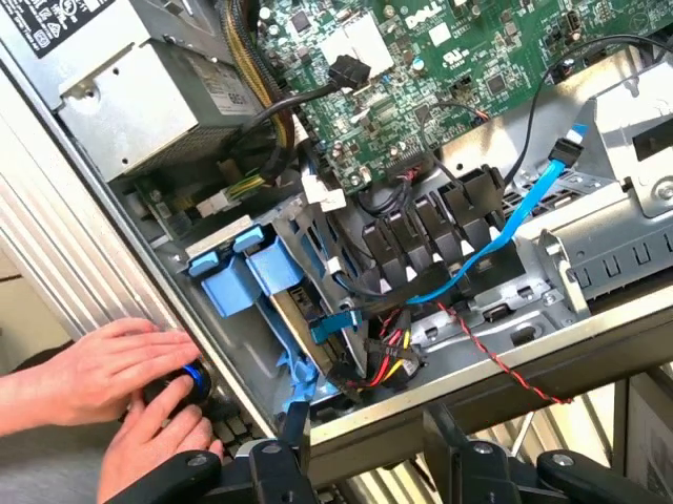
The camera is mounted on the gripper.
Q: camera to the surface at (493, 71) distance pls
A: Close to 0.317m.
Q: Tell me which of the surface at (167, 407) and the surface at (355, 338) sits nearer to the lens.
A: The surface at (355, 338) sits closer.
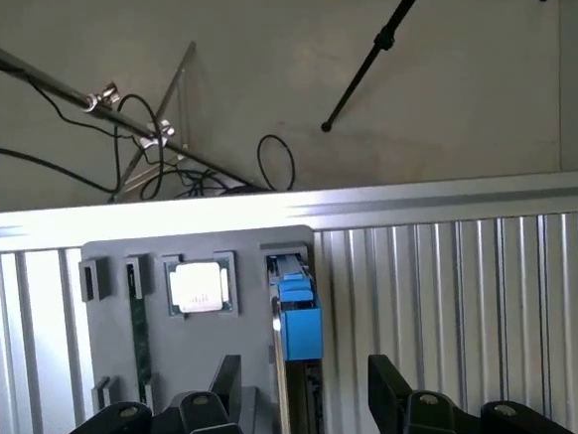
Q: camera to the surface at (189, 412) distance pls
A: Close to 0.091m.
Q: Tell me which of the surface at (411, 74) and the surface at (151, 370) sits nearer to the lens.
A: The surface at (151, 370) sits closer.
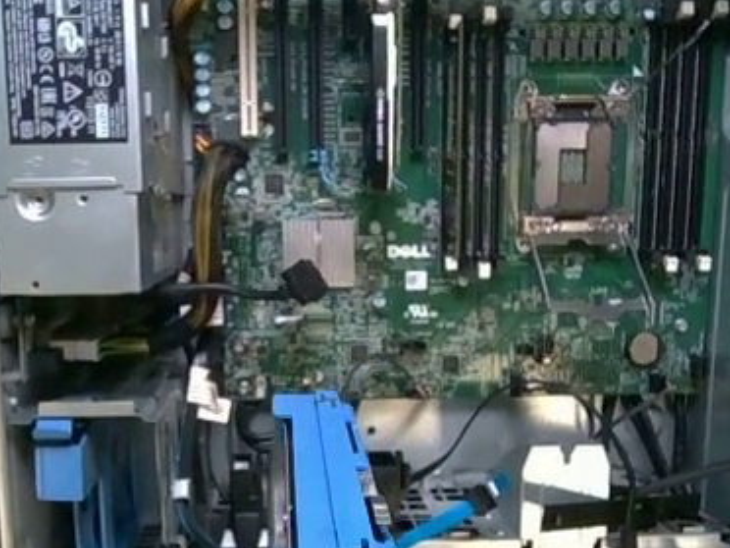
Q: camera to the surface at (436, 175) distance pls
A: Close to 0.493m.
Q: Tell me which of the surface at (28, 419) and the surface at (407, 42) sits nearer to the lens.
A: The surface at (28, 419) sits closer.
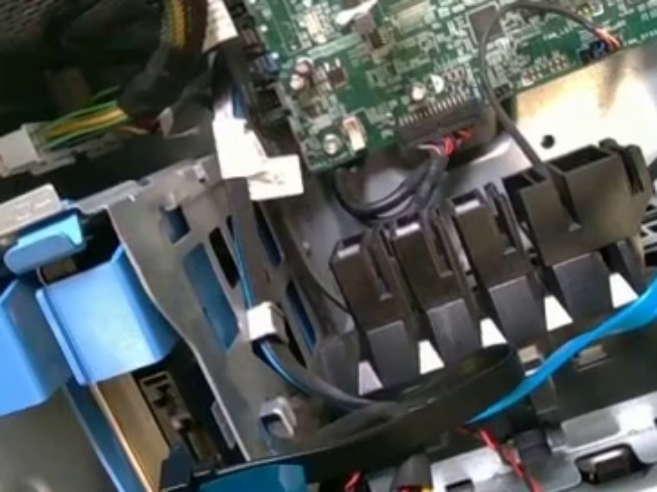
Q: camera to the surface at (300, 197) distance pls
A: Close to 0.309m.
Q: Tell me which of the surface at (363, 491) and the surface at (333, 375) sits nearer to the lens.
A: The surface at (363, 491) sits closer.
